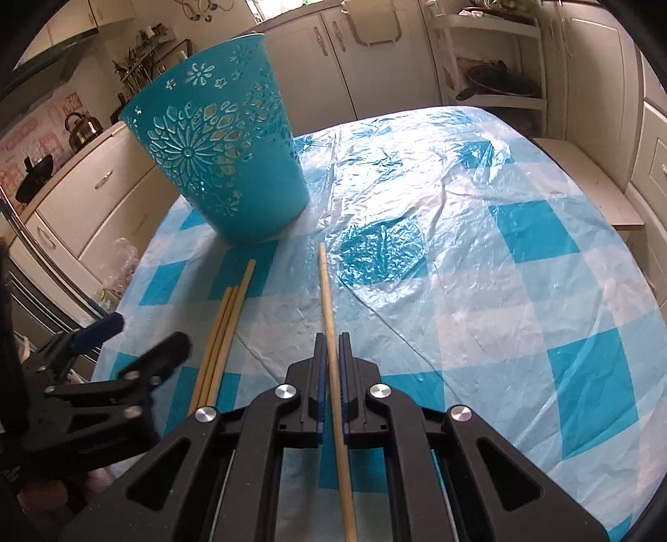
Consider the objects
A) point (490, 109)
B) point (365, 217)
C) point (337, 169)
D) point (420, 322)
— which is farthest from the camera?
point (490, 109)

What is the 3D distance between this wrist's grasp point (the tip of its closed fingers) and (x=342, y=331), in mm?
13

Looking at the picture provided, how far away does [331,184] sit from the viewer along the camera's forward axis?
23.6cm

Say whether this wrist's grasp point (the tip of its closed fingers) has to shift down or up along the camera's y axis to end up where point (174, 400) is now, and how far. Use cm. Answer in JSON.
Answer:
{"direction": "down", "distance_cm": 4.7}

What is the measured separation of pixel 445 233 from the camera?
15.8cm

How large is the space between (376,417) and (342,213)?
0.164 meters

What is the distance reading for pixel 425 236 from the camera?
16.2cm

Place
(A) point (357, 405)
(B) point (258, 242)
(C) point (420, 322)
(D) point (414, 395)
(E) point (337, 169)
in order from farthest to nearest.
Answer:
(E) point (337, 169) → (B) point (258, 242) → (C) point (420, 322) → (D) point (414, 395) → (A) point (357, 405)

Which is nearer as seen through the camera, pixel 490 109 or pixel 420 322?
pixel 420 322

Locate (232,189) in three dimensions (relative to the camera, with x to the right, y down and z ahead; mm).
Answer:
(-75, -66, 171)

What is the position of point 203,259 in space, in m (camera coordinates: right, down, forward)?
(-0.128, -0.020, 0.228)

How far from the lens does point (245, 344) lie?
15.2 cm

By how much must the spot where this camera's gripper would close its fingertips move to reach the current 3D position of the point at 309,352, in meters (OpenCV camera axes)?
(-0.014, 0.003, 0.006)

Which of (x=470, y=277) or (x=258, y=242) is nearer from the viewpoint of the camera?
(x=470, y=277)

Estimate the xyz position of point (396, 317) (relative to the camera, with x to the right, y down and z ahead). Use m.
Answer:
(0.033, 0.020, 0.133)

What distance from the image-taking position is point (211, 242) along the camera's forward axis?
24.3 cm

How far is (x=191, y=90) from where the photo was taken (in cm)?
10.5

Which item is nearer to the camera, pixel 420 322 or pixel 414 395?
pixel 414 395

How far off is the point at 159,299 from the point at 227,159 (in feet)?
0.515

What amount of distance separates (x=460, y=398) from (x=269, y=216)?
0.608 feet

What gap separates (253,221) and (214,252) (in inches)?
2.47

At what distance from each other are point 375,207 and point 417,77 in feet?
3.165

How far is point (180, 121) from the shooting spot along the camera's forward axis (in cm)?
11.8

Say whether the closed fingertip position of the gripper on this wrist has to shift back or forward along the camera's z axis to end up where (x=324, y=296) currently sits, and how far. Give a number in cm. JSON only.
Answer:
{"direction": "forward", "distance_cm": 2.6}

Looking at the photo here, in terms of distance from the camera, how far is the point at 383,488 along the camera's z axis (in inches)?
3.18

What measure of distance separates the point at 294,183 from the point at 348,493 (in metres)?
0.216

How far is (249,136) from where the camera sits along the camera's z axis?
150mm
